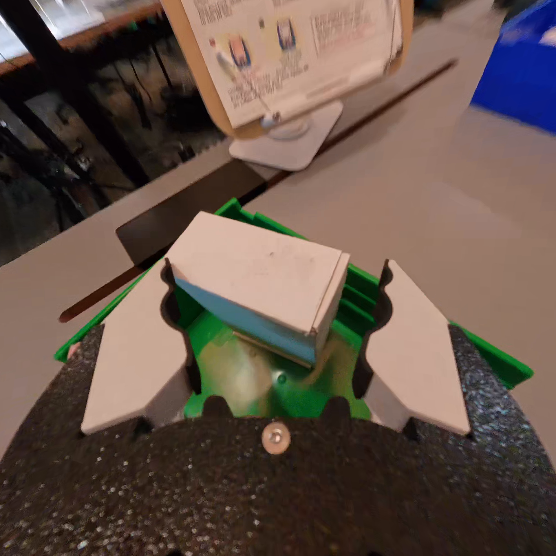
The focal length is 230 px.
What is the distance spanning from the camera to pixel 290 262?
5.01 inches

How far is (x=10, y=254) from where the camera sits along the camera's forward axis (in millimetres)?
1396

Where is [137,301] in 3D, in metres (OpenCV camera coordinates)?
(-0.056, 0.010, 0.093)

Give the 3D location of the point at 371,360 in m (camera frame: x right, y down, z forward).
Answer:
(0.029, 0.025, 0.071)

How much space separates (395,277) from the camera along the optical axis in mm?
110

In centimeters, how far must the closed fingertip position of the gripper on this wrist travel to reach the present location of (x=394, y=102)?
53.1

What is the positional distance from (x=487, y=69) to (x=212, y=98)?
1.536 feet

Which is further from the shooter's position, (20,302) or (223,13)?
(20,302)

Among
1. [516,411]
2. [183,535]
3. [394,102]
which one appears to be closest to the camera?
[183,535]

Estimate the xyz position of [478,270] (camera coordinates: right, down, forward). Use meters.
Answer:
(0.252, -0.010, 0.293)

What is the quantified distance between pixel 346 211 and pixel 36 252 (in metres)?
0.513

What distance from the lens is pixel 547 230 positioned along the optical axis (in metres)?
0.308

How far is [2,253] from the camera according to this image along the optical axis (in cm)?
140.7

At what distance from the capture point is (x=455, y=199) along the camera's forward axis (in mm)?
349

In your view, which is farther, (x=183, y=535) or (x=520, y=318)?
(x=520, y=318)

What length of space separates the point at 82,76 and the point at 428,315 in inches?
64.44

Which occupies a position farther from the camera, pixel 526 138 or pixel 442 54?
pixel 442 54

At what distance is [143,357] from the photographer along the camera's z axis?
2.81 inches

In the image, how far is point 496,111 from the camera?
0.423 m

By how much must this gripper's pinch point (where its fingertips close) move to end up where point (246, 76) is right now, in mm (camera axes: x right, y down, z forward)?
(-39, -236, 136)

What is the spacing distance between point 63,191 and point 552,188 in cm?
174.7

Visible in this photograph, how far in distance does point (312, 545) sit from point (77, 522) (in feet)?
0.129

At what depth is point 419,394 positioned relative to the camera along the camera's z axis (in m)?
0.062

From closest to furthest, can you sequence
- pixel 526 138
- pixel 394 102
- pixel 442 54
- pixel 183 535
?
pixel 183 535 → pixel 526 138 → pixel 394 102 → pixel 442 54

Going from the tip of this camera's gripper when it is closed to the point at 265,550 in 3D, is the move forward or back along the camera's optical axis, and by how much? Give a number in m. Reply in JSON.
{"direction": "back", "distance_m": 0.116}

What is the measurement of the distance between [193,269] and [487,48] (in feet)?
2.772

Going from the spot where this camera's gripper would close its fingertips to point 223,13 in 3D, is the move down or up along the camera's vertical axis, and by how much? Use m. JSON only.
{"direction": "up", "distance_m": 0.277}
